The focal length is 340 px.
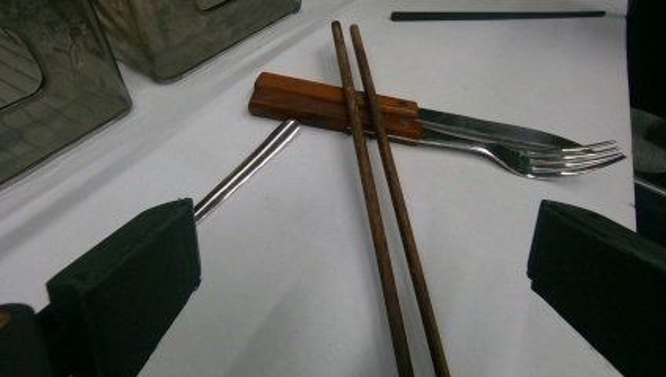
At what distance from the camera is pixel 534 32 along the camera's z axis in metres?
0.311

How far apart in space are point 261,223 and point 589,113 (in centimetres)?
23.5

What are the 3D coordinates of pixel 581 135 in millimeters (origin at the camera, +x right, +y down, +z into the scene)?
(160, -33, 215)

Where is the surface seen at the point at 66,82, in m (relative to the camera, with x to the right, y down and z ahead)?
(-0.118, -0.047, 0.151)

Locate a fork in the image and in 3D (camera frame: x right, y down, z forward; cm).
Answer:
(552, 162), at (12.2, -1.4, 18.7)

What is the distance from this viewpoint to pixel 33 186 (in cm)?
14.9

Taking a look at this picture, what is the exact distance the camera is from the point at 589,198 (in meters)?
0.179

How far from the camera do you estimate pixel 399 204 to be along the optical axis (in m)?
0.155

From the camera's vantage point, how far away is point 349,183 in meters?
0.169

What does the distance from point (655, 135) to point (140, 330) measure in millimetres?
1532

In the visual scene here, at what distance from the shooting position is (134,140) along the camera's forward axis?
0.172 m

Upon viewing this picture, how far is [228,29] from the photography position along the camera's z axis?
22.4 centimetres

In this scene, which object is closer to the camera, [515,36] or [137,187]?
[137,187]

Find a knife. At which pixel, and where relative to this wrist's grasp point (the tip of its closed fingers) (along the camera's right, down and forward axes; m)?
(504, 137), offset (0.090, -0.036, 0.083)

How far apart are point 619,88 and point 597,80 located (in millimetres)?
16

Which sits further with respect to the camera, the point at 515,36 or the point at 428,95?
the point at 515,36

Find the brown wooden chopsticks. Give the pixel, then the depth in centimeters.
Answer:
(369, 190), 15.9 centimeters

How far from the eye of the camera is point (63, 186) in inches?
5.93

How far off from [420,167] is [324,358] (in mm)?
107

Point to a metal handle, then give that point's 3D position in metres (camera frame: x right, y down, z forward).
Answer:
(245, 167), at (-0.042, -0.010, 0.168)
